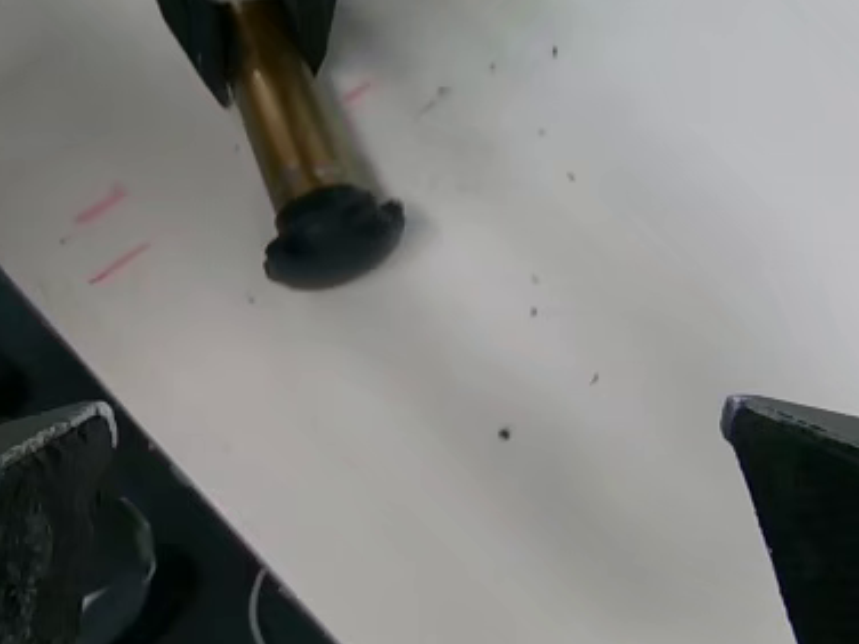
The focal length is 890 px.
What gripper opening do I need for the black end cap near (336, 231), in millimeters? About 37 millimeters across.
